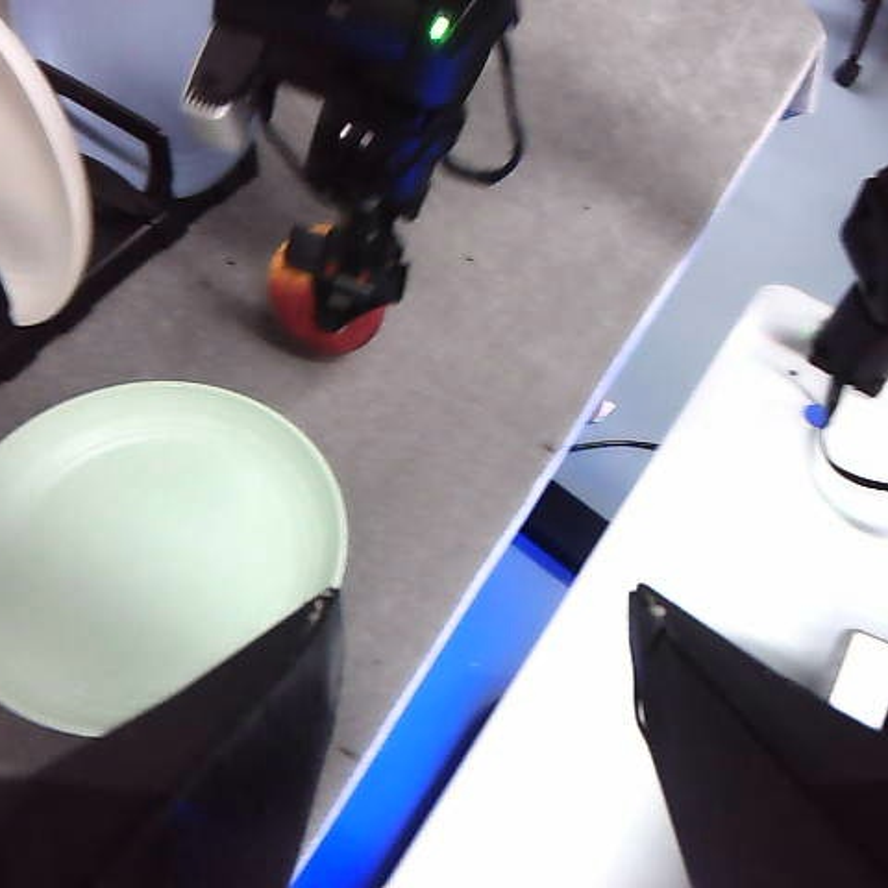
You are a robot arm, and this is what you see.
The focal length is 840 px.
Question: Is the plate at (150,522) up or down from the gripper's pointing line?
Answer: down

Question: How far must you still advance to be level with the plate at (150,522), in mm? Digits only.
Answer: 317

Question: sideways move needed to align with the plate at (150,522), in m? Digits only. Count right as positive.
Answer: -0.188

